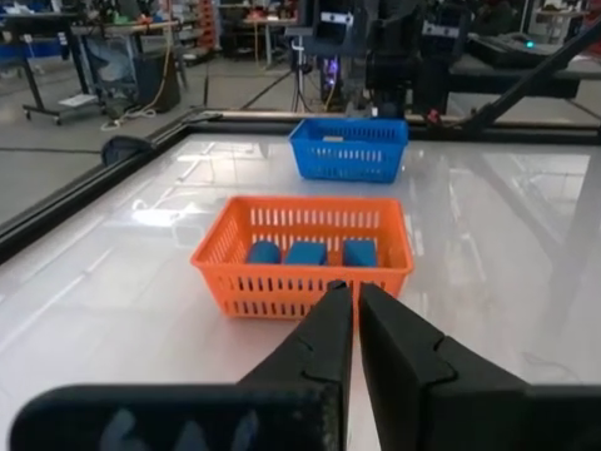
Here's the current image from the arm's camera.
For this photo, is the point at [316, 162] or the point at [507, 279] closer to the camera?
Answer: The point at [507, 279]
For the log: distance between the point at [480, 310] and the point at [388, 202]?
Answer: 0.116m
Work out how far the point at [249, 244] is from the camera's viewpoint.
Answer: 0.378m
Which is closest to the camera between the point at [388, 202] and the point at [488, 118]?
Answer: The point at [388, 202]
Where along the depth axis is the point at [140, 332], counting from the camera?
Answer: 0.301m
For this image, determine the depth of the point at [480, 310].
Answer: 0.308m
